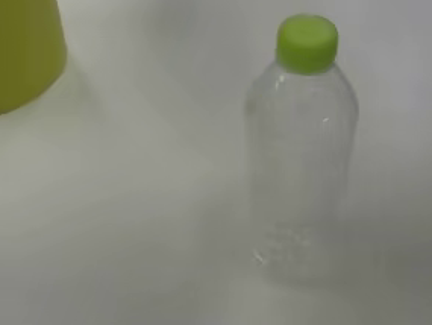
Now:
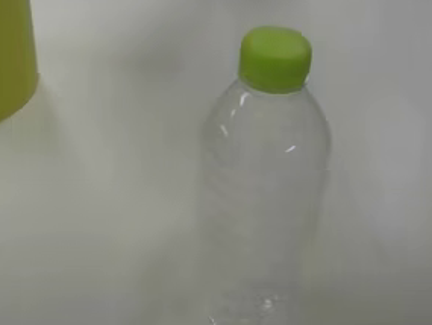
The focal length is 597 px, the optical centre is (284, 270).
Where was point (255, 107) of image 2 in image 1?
[292, 86]
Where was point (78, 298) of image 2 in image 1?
[141, 252]
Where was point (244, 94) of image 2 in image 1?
[282, 76]
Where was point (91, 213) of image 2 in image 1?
[138, 173]
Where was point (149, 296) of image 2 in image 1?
[202, 244]
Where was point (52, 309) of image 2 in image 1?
[122, 263]
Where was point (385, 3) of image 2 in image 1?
out of view
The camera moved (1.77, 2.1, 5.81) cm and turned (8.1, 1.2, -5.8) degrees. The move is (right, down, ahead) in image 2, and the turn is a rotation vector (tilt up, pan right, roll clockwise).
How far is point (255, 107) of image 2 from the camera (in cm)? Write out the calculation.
Match in image 1: (292, 86)
Lens distortion: small
With the camera's turn undone = (292, 86) rotated by (-8.1, -1.2, 5.8) degrees = (293, 176)
Disparity in y = 176 - 107 = 69 px
Pixels from centre = 176 - 270 = -94 px
Depth = (focal length × move down - pixels from centre × move ahead) / disparity = (597 × 2.1 - (-94) × 5.81) / 69 = (1253.7 - (-546.14)) / 69 = 1799.84 / 69 = 26.1 cm
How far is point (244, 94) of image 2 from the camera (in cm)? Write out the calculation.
Match in image 1: (282, 76)
Lens distortion: small
With the camera's turn undone = (282, 76) rotated by (-8.1, -1.2, 5.8) degrees = (285, 166)
Disparity in y = 166 - 94 = 72 px
Pixels from centre = 166 - 270 = -104 px
Depth = (focal length × move down - pixels from centre × move ahead) / disparity = (597 × 2.1 - (-104) × 5.81) / 72 = (1253.7 - (-604.24)) / 72 = 1857.94 / 72 = 25.8 cm
